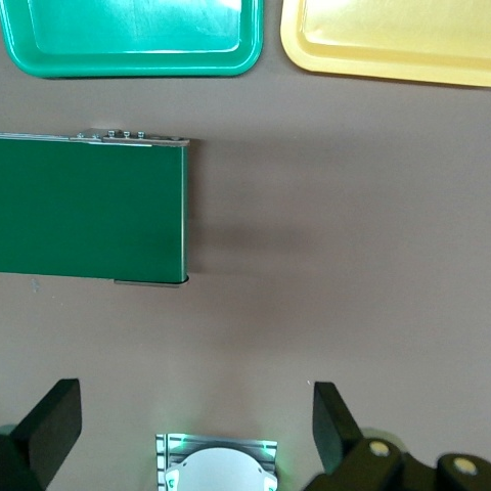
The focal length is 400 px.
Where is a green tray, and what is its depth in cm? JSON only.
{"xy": [56, 38], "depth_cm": 40.3}
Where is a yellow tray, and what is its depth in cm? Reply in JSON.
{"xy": [486, 43], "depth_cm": 38.5}
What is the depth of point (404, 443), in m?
0.619
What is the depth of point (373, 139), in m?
0.428
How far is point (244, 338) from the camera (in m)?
0.548
